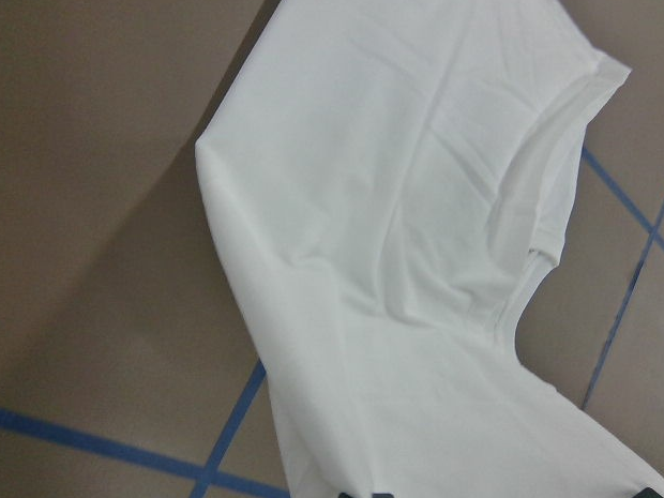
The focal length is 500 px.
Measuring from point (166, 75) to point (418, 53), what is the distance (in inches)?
7.72

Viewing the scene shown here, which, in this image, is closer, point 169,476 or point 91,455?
point 91,455

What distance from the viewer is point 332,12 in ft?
1.151

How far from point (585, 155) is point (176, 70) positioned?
0.413 metres

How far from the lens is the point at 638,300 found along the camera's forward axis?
599 mm

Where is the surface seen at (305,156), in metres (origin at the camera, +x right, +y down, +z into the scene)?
(-0.018, -0.064, 0.347)

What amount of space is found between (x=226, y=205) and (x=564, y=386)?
1.400ft

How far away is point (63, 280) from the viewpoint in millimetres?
285

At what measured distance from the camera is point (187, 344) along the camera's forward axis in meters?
0.323

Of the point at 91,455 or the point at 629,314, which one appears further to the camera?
the point at 629,314

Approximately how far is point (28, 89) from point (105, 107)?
39mm

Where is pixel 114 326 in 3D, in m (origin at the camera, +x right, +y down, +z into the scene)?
(-0.131, 0.046, 0.299)

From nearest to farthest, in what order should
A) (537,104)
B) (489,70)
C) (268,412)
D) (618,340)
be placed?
1. (268,412)
2. (489,70)
3. (537,104)
4. (618,340)

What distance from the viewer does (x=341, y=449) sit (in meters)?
0.194

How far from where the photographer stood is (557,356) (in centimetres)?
52.4

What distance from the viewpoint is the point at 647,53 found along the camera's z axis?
0.554 meters

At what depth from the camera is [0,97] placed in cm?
26.2

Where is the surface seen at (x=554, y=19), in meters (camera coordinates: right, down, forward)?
(0.209, -0.216, 0.469)

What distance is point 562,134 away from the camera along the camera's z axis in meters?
0.479

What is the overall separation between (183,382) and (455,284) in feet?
0.772

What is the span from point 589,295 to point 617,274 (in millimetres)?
56

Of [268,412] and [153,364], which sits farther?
[268,412]

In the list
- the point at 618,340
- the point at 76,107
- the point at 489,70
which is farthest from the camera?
the point at 618,340
